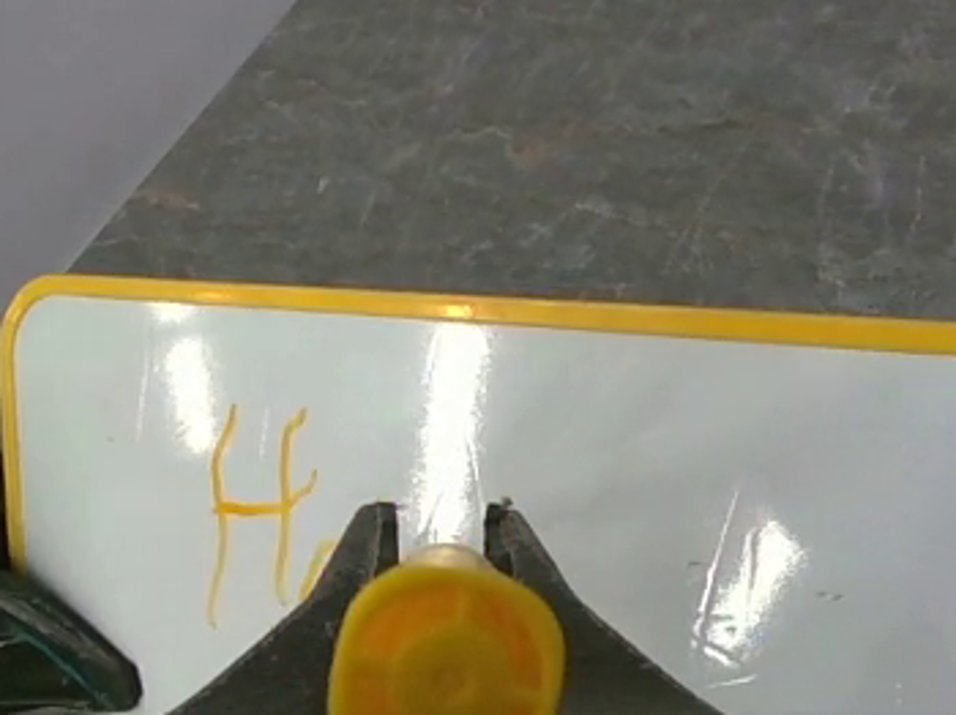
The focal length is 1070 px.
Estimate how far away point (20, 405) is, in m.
0.310
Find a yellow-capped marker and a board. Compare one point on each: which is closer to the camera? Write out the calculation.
Yellow-capped marker: pixel (449, 648), depth ≈ 7.8 cm
Board: pixel (842, 519), depth ≈ 19.6 cm
Compare the depths: 7.8 < 19.6
Answer: yellow-capped marker
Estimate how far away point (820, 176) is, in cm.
43.3
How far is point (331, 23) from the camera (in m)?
0.660
